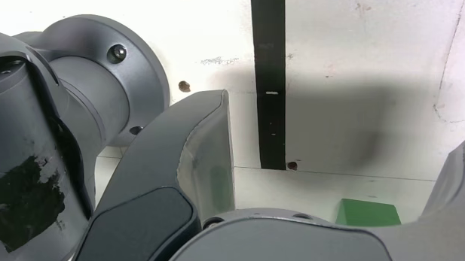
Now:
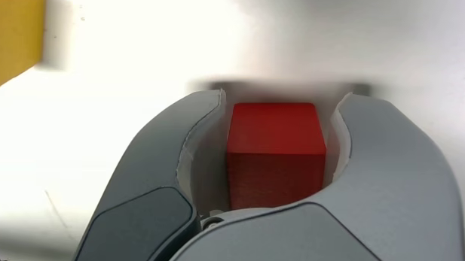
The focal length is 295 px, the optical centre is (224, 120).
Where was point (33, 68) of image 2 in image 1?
out of view
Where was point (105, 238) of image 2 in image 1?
on the gripper
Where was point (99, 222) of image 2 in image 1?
on the gripper
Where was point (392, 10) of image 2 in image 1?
out of view
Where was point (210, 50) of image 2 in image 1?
out of view
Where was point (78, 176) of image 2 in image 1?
out of view
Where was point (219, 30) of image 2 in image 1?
out of view
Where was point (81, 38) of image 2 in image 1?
out of view
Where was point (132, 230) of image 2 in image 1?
on the gripper
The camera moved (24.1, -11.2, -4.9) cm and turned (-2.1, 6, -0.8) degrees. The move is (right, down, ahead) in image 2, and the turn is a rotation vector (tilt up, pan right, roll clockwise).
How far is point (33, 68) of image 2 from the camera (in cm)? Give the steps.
Match in image 1: out of view, so can't triangulate
Depth by eye ~ 15.7 cm
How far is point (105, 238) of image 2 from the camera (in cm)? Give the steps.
Match in image 1: it moves with the camera, so can't triangulate
Depth by eye ~ 6.5 cm
